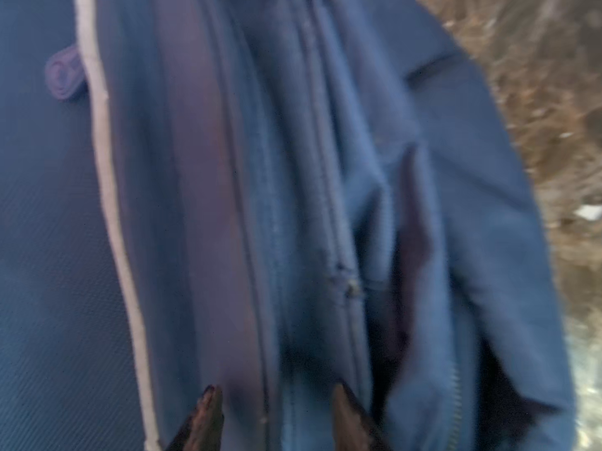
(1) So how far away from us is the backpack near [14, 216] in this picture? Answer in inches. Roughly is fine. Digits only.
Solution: 5
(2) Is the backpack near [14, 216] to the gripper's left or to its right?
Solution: left
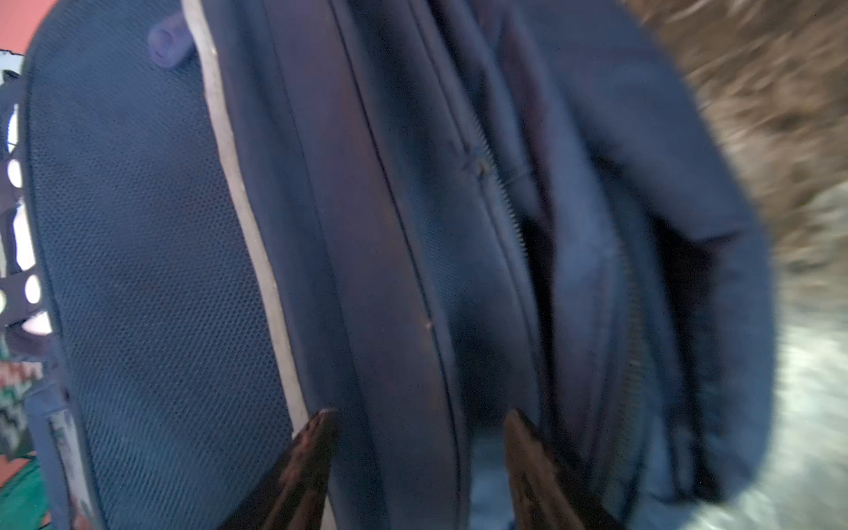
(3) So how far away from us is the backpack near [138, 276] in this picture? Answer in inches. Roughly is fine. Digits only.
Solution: 5
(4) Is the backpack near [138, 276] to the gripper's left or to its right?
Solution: left
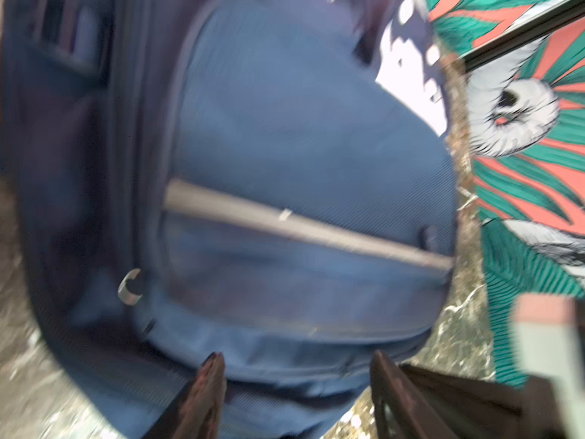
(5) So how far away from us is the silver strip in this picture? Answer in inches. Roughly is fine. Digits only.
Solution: 5
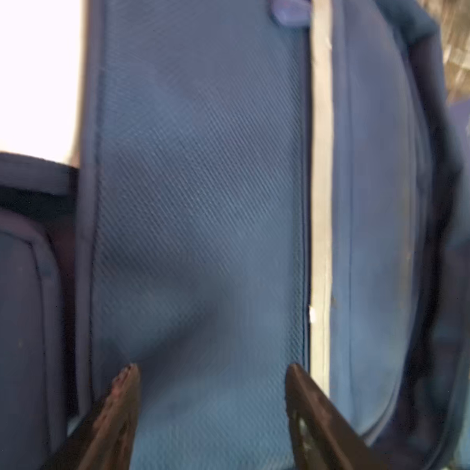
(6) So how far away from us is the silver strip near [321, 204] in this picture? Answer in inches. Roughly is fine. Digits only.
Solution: 5
